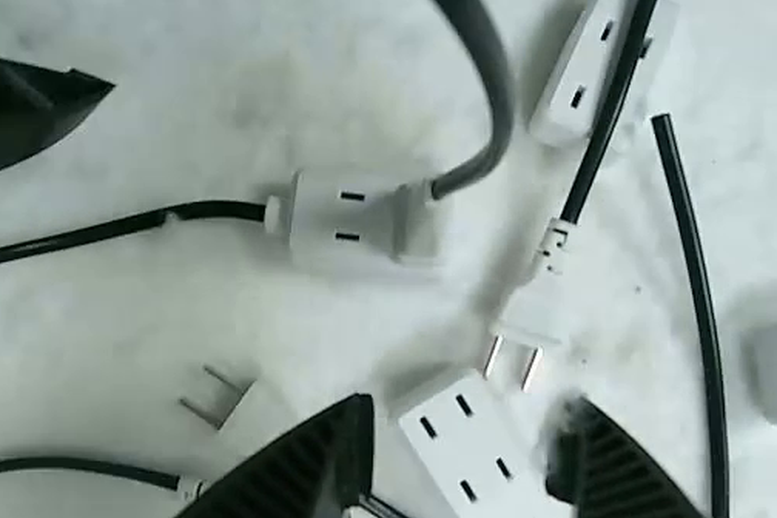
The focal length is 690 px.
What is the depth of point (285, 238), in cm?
20.7
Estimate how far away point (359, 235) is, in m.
0.199
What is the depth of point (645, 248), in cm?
21.2
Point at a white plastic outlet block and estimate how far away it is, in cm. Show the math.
Pixel: (455, 423)
Opposite edges: (439, 487), (518, 436)
Apparent size = sqrt((518 - 439)^2 + (487 - 436)^2) = 94 px
Physical size ≈ 2.7 cm
Distance = focal length * physical size / apparent size = 690 * 2.7 / 94 = 19.8 cm
